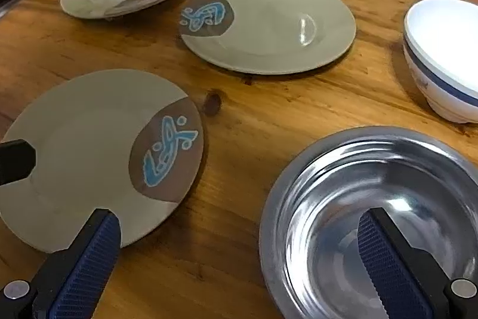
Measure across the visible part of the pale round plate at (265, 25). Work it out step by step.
True size ~ 14.9 cm
Opposite edges: (179, 26), (355, 26)
Apparent size = 355 - 179 = 176 px
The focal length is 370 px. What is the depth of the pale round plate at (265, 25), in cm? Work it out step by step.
Depth = focal length * true size / apparent size = 370 * 14.9 / 176 = 31.3 cm
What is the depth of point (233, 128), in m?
0.249
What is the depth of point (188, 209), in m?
0.208
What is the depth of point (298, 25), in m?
0.312
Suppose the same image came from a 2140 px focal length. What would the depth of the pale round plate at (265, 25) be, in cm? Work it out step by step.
Depth = focal length * true size / apparent size = 2140 * 14.9 / 176 = 181.2 cm
